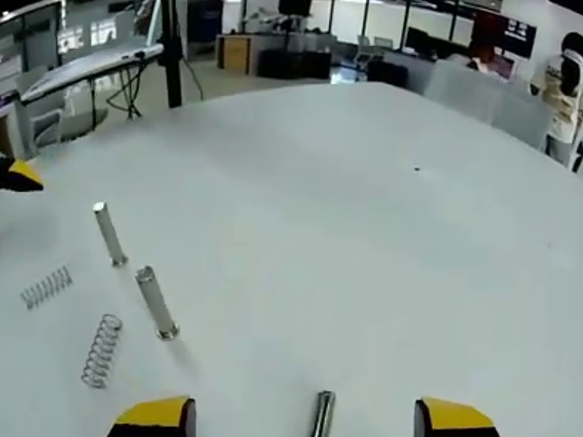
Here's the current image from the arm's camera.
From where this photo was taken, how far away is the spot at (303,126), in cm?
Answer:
55.1cm.
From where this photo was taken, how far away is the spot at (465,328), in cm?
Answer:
20.6cm.
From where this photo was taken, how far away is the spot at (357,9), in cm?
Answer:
435.4cm.
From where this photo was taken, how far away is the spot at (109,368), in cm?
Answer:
16.3cm.
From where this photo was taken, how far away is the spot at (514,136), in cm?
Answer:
79.6cm.
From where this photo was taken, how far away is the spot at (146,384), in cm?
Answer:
15.8cm.
